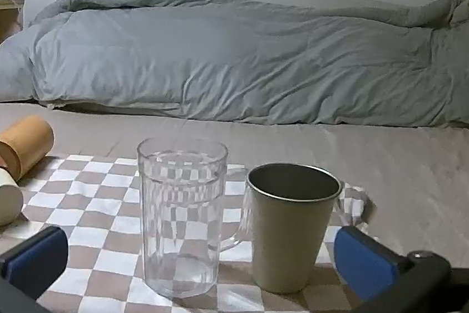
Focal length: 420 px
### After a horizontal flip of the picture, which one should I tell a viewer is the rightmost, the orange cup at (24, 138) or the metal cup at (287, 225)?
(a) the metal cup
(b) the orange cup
b

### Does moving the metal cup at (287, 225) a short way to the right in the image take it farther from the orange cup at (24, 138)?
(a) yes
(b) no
a

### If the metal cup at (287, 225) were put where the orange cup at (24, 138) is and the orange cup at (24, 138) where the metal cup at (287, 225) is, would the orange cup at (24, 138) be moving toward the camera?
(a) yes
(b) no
a

